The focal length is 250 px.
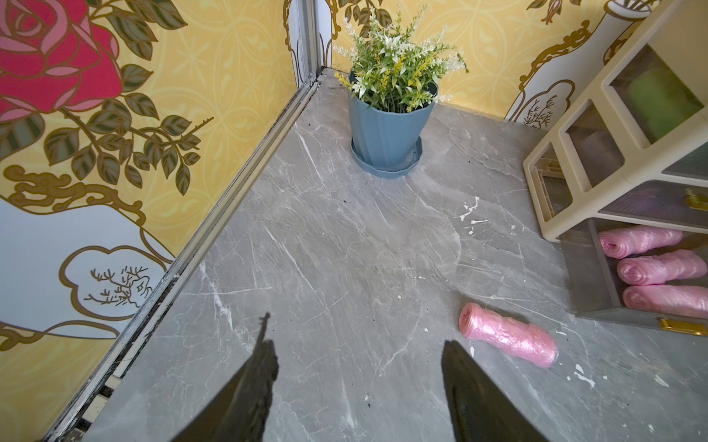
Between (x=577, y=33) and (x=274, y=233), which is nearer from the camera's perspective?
(x=274, y=233)

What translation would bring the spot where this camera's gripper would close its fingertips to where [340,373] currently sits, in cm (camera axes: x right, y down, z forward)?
(-1.9, 12.5, 19.5)

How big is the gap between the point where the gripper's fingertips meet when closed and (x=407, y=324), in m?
0.250

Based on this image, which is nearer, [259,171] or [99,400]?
[99,400]

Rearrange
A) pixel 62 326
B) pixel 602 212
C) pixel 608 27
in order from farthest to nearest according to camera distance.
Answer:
pixel 608 27
pixel 602 212
pixel 62 326

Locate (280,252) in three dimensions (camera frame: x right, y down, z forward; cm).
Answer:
(-11.0, 5.1, 35.8)

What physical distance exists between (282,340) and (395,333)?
14.1cm

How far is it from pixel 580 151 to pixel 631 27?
0.779 ft

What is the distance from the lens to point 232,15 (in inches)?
14.05

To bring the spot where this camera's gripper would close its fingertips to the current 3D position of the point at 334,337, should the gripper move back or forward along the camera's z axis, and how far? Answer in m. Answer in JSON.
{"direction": "forward", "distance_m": 0.213}

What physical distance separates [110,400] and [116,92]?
0.304 metres

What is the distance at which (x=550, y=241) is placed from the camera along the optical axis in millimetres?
395

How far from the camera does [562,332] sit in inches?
12.95

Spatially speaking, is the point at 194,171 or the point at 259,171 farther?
the point at 259,171

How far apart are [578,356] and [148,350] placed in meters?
0.529

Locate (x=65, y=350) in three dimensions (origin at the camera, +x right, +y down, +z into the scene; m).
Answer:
(-0.322, 0.142, 0.274)

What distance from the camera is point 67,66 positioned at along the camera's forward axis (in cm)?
21.1

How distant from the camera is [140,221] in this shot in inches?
12.36

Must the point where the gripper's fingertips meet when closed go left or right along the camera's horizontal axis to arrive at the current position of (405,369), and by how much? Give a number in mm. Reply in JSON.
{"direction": "right", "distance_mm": 59}

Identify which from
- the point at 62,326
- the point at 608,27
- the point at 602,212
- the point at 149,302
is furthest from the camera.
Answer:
the point at 608,27

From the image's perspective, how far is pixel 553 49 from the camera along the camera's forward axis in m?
0.446

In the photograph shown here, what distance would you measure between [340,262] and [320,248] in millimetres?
35

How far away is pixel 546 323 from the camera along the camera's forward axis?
0.333m

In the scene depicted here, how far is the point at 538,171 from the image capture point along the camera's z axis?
426 millimetres

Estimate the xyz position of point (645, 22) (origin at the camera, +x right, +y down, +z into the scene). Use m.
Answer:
(0.337, -0.210, 0.287)

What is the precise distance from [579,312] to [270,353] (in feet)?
1.330

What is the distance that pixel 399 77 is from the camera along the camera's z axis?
0.310 metres
